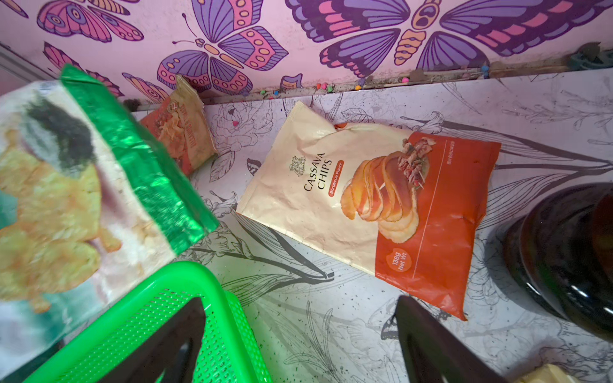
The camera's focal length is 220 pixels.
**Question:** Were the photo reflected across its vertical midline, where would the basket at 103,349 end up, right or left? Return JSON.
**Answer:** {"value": "right"}

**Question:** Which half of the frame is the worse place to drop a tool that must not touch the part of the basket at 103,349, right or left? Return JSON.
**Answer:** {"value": "left"}

